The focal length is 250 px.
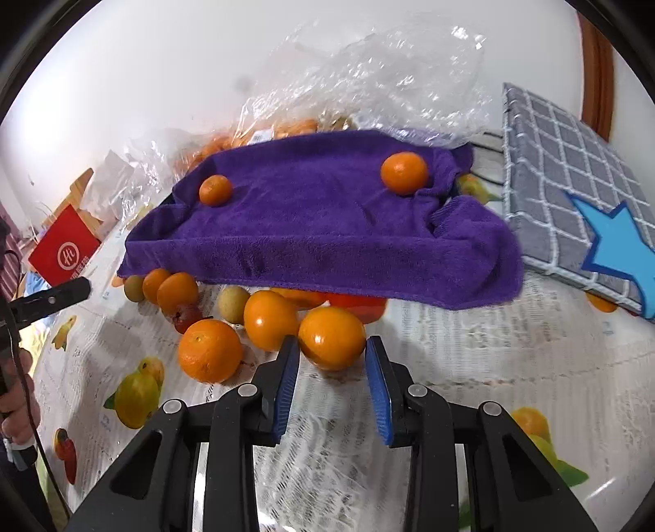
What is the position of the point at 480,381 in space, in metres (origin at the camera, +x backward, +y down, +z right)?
(-0.109, 0.054, 0.078)

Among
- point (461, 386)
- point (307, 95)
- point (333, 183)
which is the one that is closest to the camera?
point (461, 386)

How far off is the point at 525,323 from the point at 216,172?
404 mm

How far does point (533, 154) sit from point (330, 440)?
302 millimetres

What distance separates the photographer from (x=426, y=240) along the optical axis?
130mm

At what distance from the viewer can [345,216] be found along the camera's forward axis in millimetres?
206

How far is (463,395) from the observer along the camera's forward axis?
0.107 metres

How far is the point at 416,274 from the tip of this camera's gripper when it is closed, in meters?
0.061

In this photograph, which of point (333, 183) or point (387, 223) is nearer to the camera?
point (387, 223)

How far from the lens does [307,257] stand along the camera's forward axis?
0.154 meters

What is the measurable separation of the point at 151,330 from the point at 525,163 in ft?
1.237

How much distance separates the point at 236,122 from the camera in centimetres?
38.7

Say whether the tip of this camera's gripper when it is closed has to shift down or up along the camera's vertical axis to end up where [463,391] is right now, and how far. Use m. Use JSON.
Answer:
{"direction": "down", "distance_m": 0.022}

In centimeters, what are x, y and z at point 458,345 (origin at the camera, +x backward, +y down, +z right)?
(-12.6, 3.7, 7.0)

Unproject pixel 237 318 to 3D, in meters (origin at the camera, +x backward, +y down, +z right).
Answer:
(-0.151, 0.025, -0.061)

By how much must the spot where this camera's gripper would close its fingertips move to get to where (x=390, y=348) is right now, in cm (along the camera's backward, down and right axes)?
(-0.4, 0.2, 3.1)

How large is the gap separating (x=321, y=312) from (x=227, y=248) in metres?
0.090

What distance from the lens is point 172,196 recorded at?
0.272m

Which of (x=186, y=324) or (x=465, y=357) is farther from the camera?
(x=186, y=324)

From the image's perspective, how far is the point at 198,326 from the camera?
0.131 metres

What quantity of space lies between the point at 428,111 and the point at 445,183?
0.468 feet

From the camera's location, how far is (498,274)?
5.08 inches

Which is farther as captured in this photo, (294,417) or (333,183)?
(333,183)

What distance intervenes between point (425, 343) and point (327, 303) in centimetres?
6.6

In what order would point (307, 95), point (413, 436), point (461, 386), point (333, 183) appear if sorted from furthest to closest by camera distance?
point (307, 95) > point (333, 183) > point (461, 386) > point (413, 436)

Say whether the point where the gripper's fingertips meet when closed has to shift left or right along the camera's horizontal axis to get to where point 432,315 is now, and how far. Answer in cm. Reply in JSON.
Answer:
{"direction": "right", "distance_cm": 5.8}

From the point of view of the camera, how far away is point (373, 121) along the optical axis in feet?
0.893
